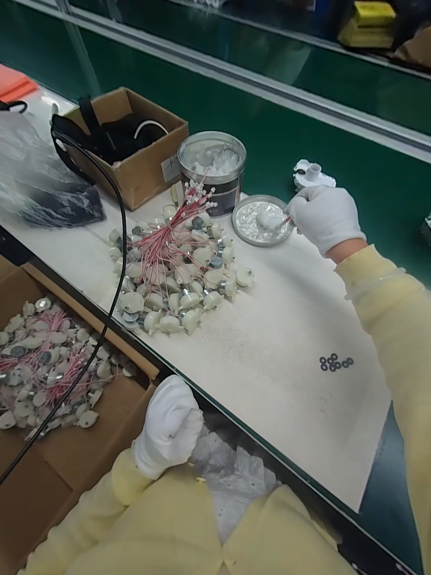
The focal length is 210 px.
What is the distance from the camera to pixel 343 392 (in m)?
0.313

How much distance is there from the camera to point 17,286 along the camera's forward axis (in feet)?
1.606

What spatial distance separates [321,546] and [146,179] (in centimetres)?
58.5

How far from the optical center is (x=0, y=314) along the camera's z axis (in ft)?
1.617

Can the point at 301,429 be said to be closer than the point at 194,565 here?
No

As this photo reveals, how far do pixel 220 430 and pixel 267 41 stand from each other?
1758 mm

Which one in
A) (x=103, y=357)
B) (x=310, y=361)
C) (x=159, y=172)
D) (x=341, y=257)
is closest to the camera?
(x=341, y=257)

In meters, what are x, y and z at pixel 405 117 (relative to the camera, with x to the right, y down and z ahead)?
(0.735, -0.657, 0.797)

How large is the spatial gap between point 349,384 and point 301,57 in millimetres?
1635

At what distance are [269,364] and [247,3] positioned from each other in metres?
1.680

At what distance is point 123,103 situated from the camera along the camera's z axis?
1.523 feet

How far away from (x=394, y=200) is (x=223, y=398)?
745 mm

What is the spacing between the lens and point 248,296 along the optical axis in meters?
0.373

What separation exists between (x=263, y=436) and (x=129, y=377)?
34.4cm

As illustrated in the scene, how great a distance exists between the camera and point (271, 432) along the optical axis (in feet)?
0.944

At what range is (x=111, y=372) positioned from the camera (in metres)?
0.514

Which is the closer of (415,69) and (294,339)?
(294,339)

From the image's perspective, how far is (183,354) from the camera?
332 mm

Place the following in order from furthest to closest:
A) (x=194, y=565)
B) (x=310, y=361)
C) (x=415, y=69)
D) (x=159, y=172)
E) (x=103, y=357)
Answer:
(x=415, y=69), (x=103, y=357), (x=159, y=172), (x=310, y=361), (x=194, y=565)

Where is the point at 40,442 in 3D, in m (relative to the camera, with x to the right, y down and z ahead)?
(-0.376, 0.333, 0.442)

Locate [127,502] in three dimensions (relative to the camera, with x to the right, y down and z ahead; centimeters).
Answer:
(-10.3, 25.3, 24.3)

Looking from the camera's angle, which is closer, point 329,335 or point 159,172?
point 329,335

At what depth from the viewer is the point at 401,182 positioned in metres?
0.591
